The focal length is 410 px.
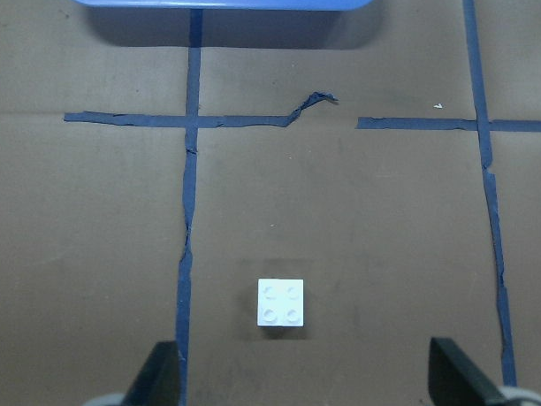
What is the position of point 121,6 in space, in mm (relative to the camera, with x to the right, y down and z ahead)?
(-115, -152, 317)

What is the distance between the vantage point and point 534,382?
29.7 cm

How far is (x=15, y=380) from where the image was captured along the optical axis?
28.9cm

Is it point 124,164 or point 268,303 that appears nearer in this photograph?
point 268,303

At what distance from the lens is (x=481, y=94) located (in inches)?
13.48

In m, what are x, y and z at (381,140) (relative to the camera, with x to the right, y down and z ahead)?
(0.090, -0.051, 0.332)

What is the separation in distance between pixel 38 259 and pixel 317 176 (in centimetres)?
22.0

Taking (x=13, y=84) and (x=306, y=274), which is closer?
(x=306, y=274)

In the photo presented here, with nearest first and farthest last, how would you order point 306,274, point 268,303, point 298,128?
point 268,303, point 306,274, point 298,128

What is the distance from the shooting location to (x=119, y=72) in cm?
33.9

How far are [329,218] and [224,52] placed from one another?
0.164 meters

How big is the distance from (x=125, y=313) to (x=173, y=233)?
67 millimetres

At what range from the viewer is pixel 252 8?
319 mm

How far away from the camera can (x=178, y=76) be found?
33.9cm

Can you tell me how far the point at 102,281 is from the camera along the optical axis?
30.4 cm

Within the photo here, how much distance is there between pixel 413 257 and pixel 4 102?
347 mm

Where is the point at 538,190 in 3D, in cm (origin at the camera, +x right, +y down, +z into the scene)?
(21.4, -1.0, 32.7)

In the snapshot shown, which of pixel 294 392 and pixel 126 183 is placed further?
pixel 126 183

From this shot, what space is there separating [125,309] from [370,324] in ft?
0.590

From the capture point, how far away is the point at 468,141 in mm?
334

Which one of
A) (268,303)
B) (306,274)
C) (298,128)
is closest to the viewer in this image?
(268,303)

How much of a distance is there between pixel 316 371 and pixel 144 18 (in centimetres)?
31.6

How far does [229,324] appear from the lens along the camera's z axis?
0.986 feet
